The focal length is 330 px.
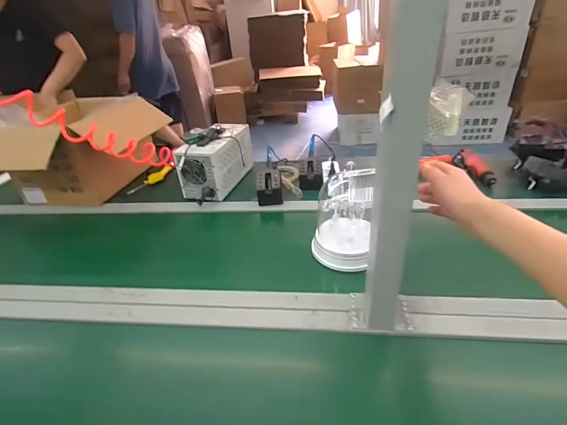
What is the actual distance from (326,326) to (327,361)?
22.7 centimetres

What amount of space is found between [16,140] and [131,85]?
1.550 metres

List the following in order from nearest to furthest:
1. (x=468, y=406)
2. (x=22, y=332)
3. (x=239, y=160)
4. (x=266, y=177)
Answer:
(x=468, y=406), (x=266, y=177), (x=239, y=160), (x=22, y=332)

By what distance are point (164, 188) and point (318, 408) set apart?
2.712 feet

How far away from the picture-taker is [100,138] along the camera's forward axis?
106.5cm

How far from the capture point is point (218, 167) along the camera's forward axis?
0.908 metres

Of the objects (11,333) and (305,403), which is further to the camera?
(11,333)

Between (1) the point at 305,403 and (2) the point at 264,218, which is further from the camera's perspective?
(2) the point at 264,218

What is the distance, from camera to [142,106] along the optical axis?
1.127 metres

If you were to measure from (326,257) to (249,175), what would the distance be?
523 mm

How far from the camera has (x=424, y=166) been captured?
487 millimetres

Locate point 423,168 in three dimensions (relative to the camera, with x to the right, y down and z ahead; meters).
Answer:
(0.208, -0.066, 0.486)

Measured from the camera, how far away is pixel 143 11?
2140 mm

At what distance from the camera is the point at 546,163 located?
2.815 feet

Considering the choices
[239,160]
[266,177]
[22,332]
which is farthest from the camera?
[22,332]

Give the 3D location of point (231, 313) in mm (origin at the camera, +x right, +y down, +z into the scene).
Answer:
(-101, 197, 639)

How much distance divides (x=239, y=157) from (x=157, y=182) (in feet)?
1.032

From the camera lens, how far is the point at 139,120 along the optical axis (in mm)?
1118

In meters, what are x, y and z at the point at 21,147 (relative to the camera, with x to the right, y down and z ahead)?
(-0.825, -0.203, 1.030)

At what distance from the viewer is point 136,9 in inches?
82.27

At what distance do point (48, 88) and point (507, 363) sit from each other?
1.804 m

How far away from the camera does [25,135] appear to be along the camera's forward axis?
3.359 ft
